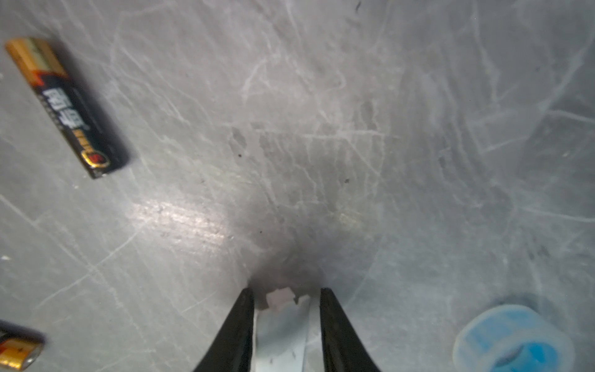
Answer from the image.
need distance pixel x=405, y=124 to the table at x=353, y=129
I need it in centimetres. Format: JSON
=> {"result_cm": 2.1}
what is distance of the table at x=353, y=129 to the camera
I need it in centimetres. Format: JSON
=> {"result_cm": 8.2}
what is distance of pixel x=405, y=124 to the camera
I need it in centimetres. Format: JSON
=> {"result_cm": 8.2}
Tell me the distance between the camera and pixel x=382, y=76. I need it in centimetres. Format: JSON
=> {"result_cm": 7.8}
Pixel x=364, y=146 is how far from the camera, in centimetres? Format: JSON
=> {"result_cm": 8.4}
How far is pixel x=382, y=76 away from pixel x=123, y=90, in centimetres? Format: JSON
=> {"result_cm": 9.5}
